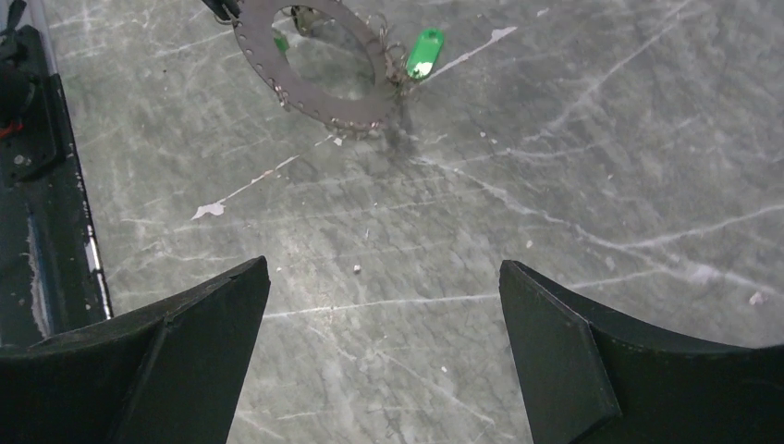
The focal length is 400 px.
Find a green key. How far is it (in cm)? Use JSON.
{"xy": [422, 57], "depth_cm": 33.9}
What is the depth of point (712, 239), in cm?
26.3
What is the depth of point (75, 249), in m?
0.386
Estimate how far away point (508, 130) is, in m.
0.313
